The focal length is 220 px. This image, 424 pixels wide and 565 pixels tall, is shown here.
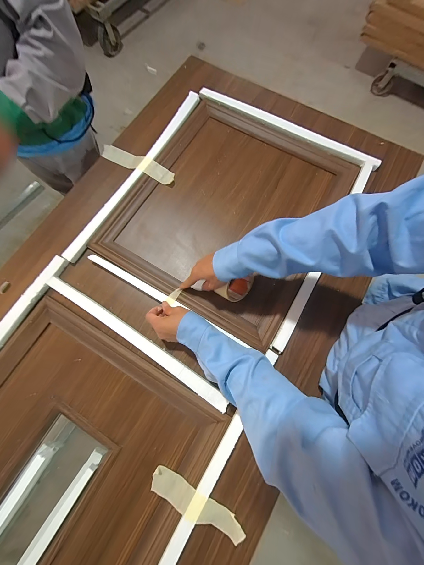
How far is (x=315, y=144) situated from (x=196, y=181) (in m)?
0.367

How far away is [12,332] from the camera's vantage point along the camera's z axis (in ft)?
1.661

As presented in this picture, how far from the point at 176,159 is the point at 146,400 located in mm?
645

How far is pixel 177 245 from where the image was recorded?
1.884 feet

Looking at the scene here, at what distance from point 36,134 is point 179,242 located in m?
0.566

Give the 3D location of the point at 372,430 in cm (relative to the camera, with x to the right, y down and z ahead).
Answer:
(17.6, 16.3, 23.9)

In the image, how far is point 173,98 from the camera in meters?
0.718

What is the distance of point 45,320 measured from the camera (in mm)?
519

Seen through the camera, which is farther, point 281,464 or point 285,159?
point 285,159

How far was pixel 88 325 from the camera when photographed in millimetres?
519

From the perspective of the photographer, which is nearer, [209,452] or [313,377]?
[209,452]

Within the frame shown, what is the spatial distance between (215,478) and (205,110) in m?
0.961

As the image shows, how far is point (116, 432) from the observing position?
46.4 cm

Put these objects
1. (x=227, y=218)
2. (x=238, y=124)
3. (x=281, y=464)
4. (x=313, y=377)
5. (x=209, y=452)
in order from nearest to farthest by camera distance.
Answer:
1. (x=281, y=464)
2. (x=209, y=452)
3. (x=313, y=377)
4. (x=227, y=218)
5. (x=238, y=124)

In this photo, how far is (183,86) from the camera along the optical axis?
726mm

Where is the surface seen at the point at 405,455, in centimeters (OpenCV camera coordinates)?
(17.2, 15.3, 19.3)

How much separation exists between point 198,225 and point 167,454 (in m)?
0.530

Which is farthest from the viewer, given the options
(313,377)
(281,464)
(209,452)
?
(313,377)

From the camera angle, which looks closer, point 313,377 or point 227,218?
point 313,377

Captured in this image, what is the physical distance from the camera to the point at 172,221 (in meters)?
0.598

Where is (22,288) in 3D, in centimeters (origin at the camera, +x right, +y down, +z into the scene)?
(-48.6, 1.5, 55.9)

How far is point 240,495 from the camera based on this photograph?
1.464 feet

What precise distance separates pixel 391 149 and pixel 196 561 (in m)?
1.110
